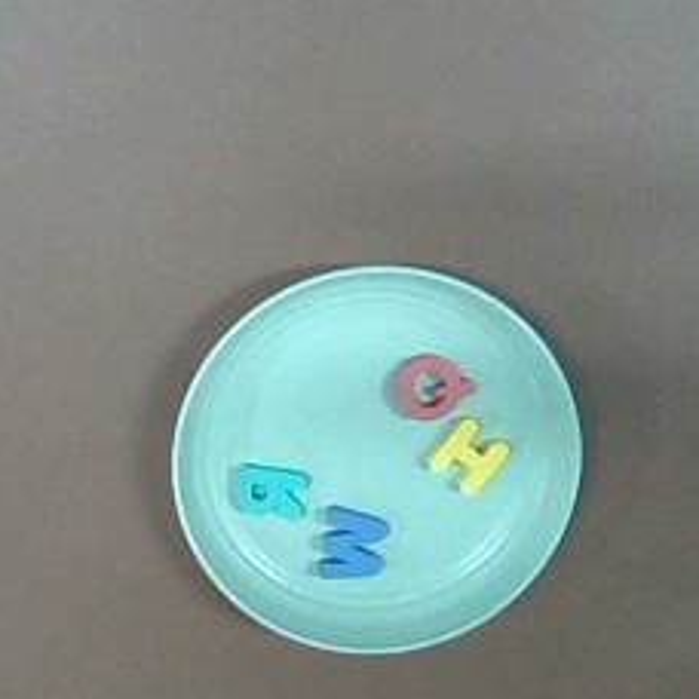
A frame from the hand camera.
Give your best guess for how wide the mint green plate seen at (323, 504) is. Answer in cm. Around 20.0 cm.
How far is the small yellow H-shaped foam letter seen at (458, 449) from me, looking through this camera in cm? Around 59.5 cm.
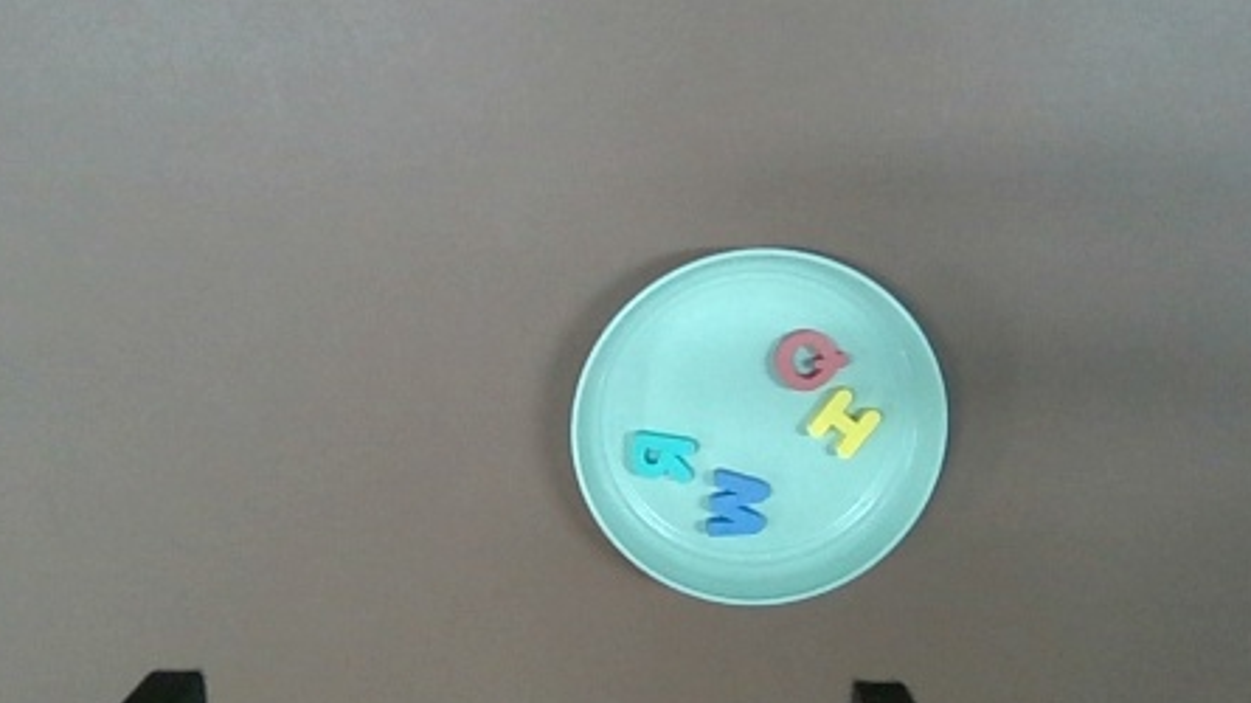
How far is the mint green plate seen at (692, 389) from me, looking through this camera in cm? Around 59.8 cm.
